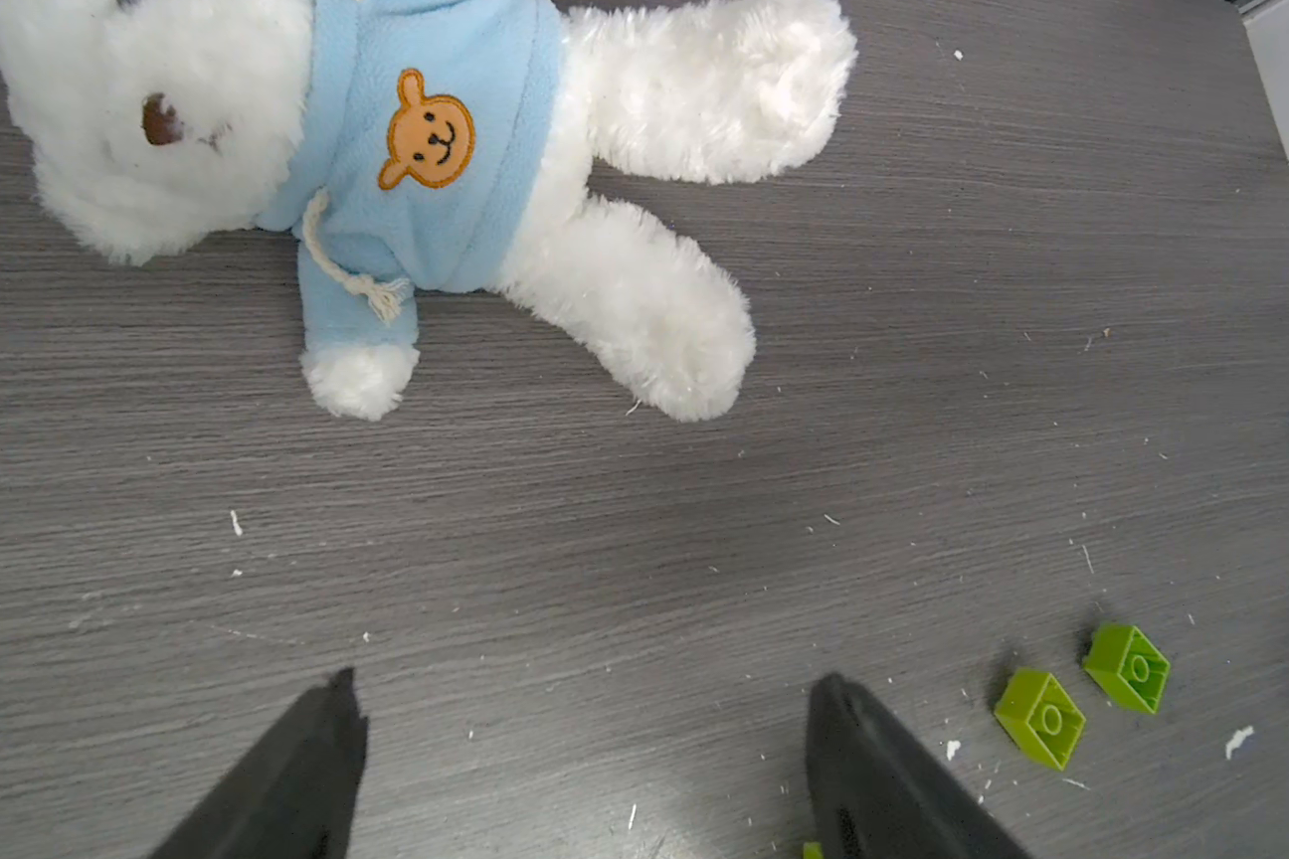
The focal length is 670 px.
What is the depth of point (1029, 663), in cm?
38.1
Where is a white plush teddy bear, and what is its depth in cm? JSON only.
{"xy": [252, 75], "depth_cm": 20.4}
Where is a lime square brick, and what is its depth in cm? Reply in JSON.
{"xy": [1041, 716], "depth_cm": 35.0}
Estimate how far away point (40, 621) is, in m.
0.239
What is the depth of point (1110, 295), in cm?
48.3
